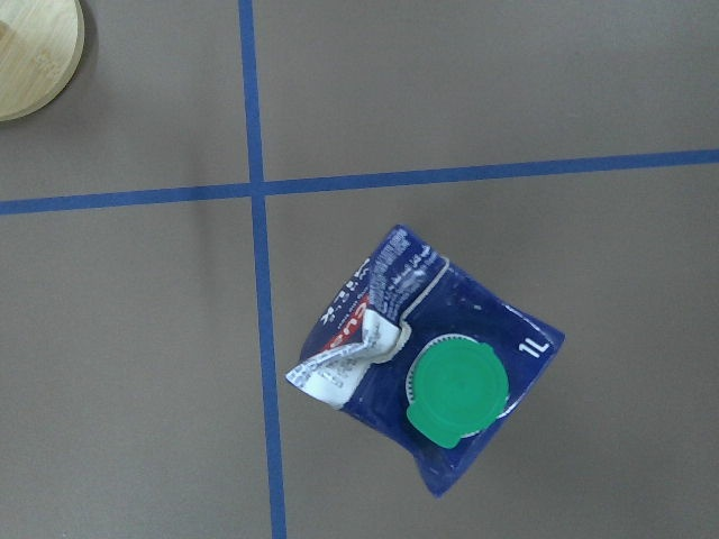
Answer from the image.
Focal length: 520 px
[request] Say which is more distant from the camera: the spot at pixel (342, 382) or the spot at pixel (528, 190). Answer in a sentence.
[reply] The farther one is the spot at pixel (528, 190).
